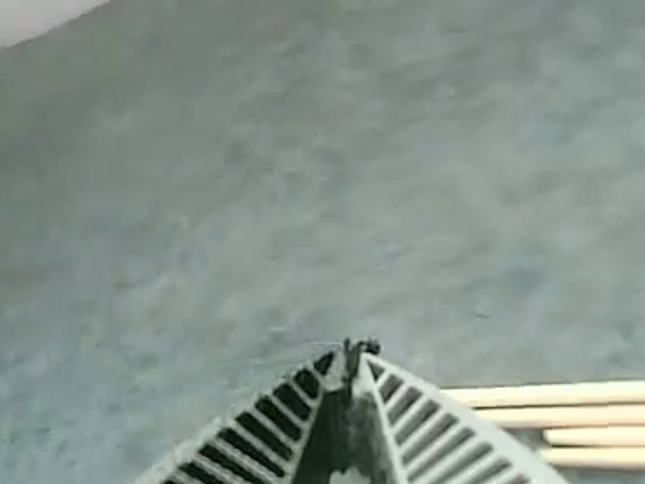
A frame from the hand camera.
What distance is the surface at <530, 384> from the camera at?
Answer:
0.241 m
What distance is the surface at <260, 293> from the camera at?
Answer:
0.306 m
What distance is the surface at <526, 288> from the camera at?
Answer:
0.257 m
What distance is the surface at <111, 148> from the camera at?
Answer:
0.396 m
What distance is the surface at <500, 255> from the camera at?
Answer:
0.268 m
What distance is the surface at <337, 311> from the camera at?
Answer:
0.286 m
